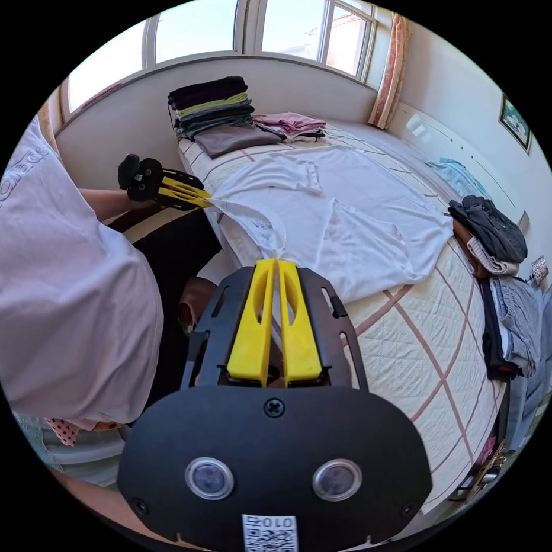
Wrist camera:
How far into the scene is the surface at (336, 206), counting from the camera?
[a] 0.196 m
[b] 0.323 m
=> b
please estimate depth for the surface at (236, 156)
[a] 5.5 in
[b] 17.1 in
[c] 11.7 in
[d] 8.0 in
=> b
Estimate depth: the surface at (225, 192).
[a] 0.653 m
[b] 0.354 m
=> b
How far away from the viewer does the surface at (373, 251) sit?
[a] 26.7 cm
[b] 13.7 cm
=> a
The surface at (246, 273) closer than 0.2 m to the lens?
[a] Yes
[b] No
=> a
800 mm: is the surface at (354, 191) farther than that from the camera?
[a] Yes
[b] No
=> b
